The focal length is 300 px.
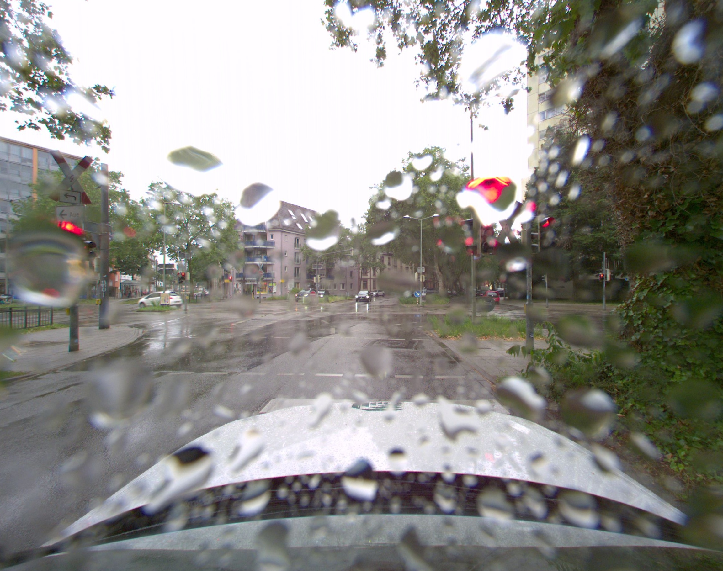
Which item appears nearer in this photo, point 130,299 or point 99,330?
point 99,330

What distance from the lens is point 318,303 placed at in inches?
1294

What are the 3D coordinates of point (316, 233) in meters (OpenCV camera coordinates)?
(-8.27, -9.41, 56.04)

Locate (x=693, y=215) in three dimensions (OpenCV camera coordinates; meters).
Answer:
(28.43, -5.90, 24.99)

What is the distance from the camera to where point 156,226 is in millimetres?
32008

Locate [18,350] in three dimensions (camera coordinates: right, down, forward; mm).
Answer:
(-9051, 1684, 8365)

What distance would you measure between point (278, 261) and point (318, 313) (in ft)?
88.0

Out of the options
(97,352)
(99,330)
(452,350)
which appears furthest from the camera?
(99,330)

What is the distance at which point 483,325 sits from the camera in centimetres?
1030

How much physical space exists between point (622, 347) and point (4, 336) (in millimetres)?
17420

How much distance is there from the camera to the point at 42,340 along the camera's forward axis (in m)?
10.1

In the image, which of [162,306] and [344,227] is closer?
[162,306]

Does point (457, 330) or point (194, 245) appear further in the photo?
point (194, 245)

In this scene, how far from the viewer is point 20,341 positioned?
973 cm

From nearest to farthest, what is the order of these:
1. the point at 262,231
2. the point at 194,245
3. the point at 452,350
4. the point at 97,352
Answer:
the point at 452,350 < the point at 97,352 < the point at 194,245 < the point at 262,231

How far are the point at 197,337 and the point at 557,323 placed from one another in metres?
10.1

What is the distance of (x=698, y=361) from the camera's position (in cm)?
611

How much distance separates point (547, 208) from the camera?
6530 mm

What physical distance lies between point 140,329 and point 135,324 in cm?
270

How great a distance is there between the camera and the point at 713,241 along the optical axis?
2172 cm

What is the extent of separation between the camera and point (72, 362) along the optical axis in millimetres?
6761

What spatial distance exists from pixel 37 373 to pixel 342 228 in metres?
54.5

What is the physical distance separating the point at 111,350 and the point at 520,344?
9.60m
